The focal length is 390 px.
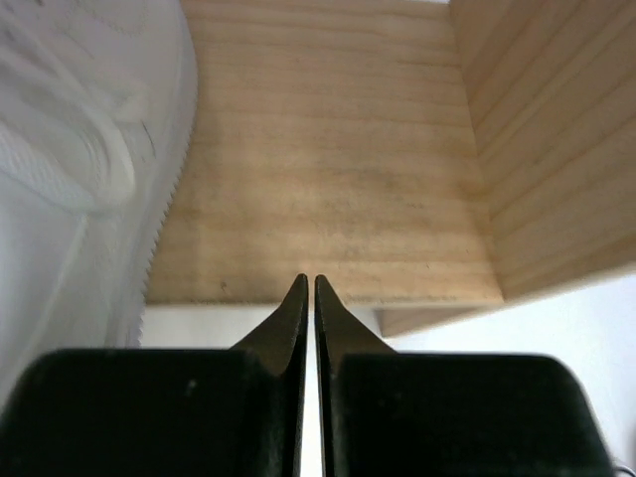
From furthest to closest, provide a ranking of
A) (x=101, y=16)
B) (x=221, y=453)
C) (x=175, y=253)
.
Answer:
(x=175, y=253), (x=101, y=16), (x=221, y=453)

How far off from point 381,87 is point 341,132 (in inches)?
1.58

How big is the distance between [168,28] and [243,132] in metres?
0.057

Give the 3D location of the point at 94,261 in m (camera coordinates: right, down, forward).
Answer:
(-0.066, 0.006, 0.115)

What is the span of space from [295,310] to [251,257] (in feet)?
0.253

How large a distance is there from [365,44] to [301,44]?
0.038 metres

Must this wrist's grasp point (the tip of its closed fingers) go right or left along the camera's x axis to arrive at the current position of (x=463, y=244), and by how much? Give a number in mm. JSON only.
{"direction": "right", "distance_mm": 77}

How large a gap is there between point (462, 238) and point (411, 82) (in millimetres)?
98

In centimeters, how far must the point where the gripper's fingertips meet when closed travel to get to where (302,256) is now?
3.8

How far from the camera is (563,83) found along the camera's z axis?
154 millimetres

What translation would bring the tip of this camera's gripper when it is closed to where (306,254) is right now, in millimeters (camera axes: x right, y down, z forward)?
(-3, -11, 36)

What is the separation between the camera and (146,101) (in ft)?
0.475

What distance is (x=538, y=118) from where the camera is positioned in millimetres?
169

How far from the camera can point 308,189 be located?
0.197 metres

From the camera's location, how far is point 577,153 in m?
0.147

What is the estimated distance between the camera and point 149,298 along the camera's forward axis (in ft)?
0.555

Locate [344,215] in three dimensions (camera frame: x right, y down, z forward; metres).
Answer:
(0.013, -0.013, 0.195)

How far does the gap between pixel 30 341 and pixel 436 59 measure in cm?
24.1

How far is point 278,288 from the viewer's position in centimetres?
17.9

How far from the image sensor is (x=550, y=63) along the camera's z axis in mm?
162

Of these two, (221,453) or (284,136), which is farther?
(284,136)

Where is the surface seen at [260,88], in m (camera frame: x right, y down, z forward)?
(-0.032, -0.083, 0.214)

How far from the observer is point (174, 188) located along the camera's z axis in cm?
18.4

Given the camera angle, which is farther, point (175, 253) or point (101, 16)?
point (175, 253)

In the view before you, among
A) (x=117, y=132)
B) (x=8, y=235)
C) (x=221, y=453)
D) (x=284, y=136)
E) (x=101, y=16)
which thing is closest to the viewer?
(x=221, y=453)

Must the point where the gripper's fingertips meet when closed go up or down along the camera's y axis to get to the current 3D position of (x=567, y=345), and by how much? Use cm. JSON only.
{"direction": "down", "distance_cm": 9.4}

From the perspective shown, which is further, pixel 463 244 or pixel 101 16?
pixel 463 244
